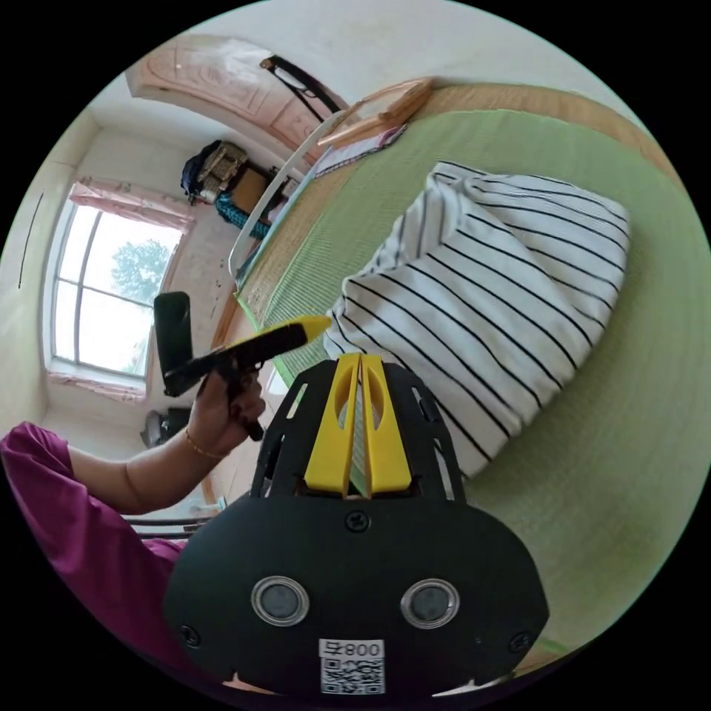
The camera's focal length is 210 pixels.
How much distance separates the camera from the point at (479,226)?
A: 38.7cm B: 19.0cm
B
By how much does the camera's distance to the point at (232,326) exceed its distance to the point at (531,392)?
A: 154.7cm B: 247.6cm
B
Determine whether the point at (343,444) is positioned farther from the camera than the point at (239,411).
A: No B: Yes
A
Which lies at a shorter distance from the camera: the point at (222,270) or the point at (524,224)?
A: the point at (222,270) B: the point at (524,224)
B
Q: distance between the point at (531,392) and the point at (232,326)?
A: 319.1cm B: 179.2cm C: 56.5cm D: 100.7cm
A
